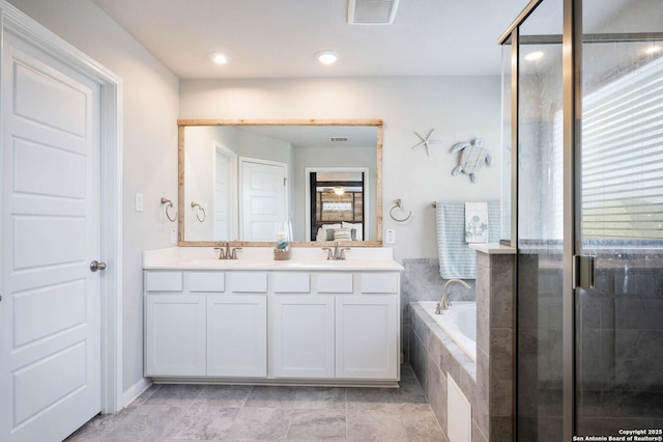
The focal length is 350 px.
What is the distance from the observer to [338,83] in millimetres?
2871

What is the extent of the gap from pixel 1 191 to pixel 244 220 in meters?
1.61

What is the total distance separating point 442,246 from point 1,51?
2.77m

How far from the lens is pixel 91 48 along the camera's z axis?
192cm

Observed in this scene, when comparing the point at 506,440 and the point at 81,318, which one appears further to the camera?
the point at 81,318

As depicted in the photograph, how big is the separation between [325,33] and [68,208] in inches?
70.8

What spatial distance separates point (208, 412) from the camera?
6.98ft

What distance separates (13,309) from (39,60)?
1160mm

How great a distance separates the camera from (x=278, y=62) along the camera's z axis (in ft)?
8.61

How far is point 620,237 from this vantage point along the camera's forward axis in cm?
90

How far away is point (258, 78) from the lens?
2.90 metres

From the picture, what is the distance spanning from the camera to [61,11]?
1709mm

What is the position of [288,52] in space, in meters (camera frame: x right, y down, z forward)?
(-0.31, -1.20, 2.47)

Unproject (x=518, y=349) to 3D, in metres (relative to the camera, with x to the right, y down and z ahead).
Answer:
(0.73, 0.50, 1.35)

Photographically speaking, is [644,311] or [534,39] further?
[534,39]

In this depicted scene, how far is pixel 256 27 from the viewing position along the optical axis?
2.15 m

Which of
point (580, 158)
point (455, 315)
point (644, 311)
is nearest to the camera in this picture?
point (644, 311)

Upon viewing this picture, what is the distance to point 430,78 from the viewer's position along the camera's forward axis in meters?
2.87

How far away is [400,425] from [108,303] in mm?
1869

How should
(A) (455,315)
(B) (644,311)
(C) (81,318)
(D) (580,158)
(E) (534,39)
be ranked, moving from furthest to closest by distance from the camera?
1. (A) (455,315)
2. (C) (81,318)
3. (E) (534,39)
4. (D) (580,158)
5. (B) (644,311)

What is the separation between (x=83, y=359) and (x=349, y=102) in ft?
8.25

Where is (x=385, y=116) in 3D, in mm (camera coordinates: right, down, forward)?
(450, -862, 2875)

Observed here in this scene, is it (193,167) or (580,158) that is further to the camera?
(193,167)
